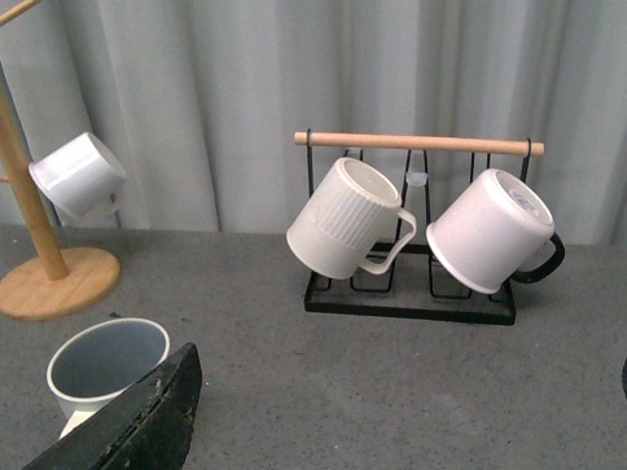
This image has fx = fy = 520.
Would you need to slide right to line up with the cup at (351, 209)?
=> no
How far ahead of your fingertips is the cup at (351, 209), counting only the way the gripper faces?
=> approximately 34.7 centimetres
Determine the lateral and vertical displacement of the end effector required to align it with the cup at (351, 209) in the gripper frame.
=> left by 1.6 centimetres / down by 14.0 centimetres
